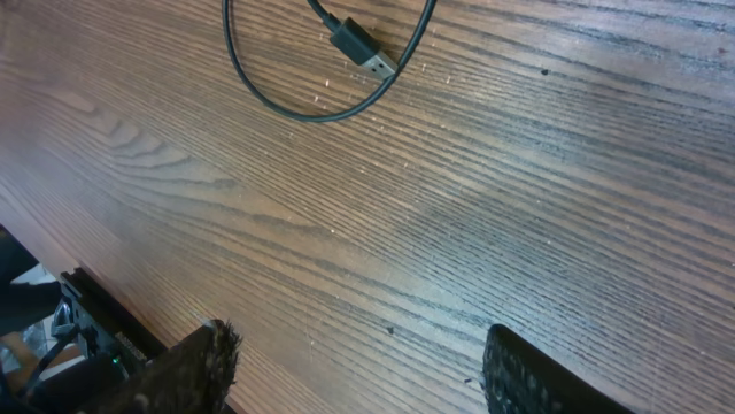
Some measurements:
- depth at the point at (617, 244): 14.0 cm
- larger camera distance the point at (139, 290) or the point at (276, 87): the point at (139, 290)
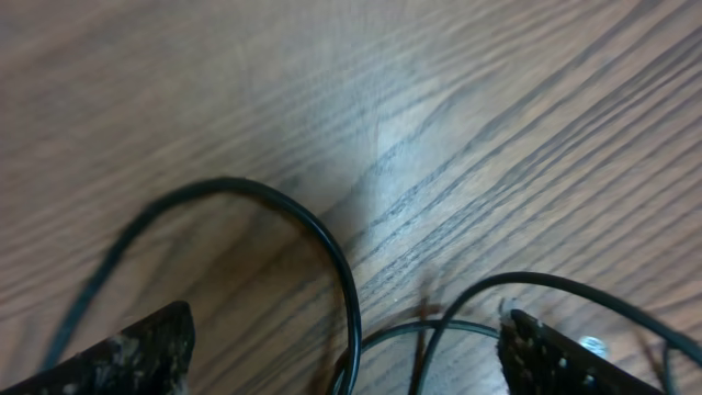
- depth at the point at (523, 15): 14.9 cm
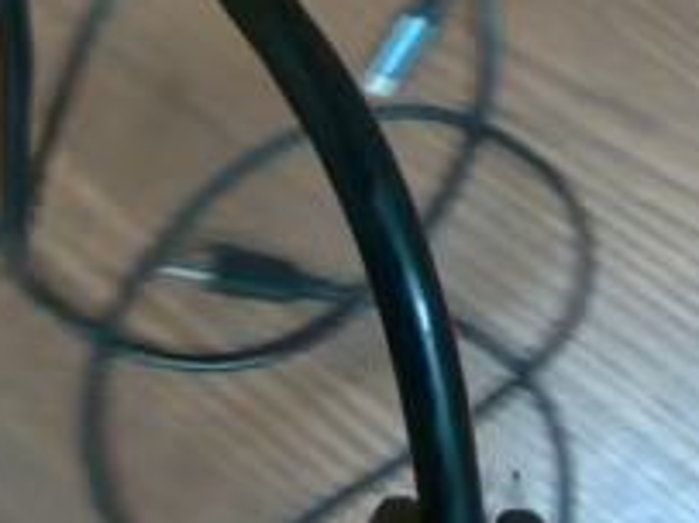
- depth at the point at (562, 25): 35.6 cm
